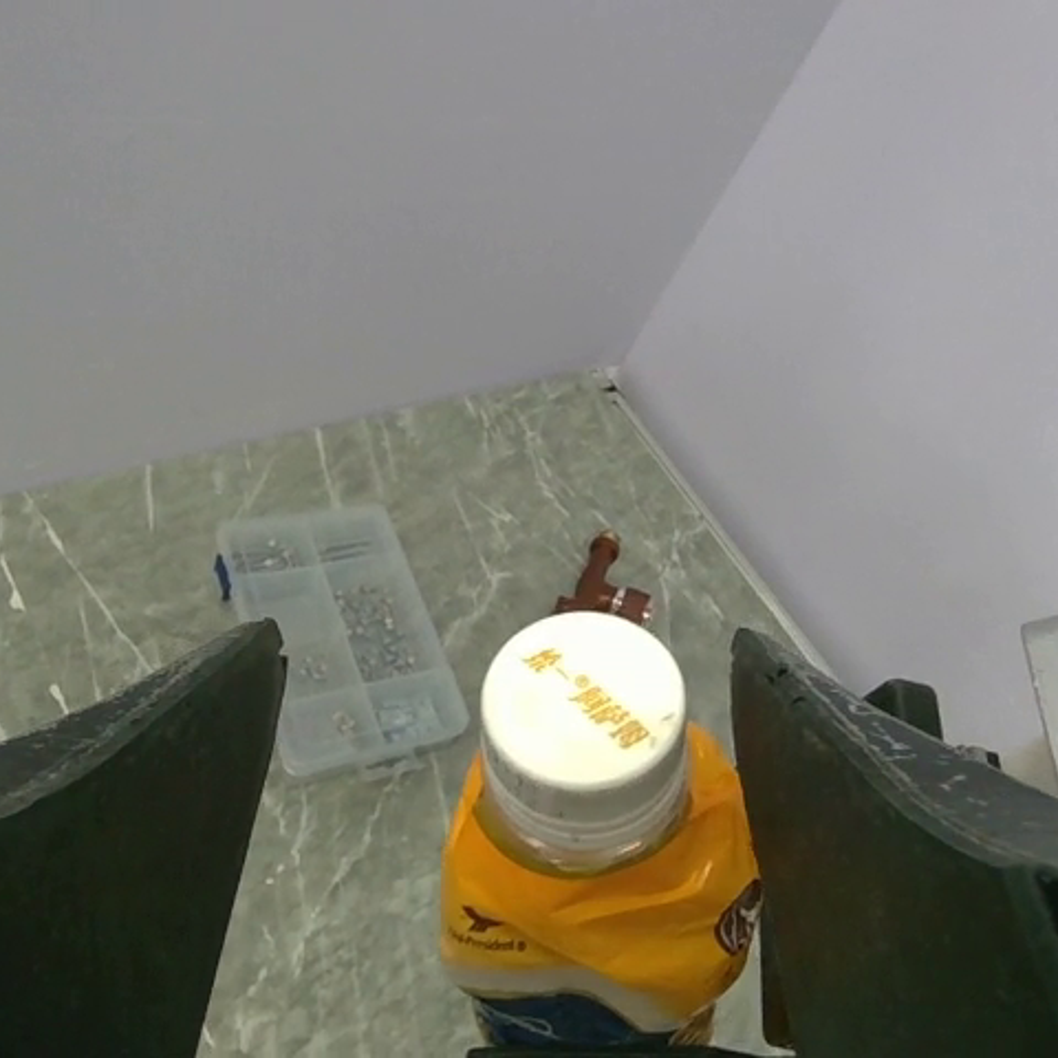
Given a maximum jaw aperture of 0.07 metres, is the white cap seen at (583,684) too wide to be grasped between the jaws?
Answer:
No
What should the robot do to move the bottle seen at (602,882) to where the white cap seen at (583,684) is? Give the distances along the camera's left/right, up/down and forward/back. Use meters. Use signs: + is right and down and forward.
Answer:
[-0.003, -0.032, -0.010]
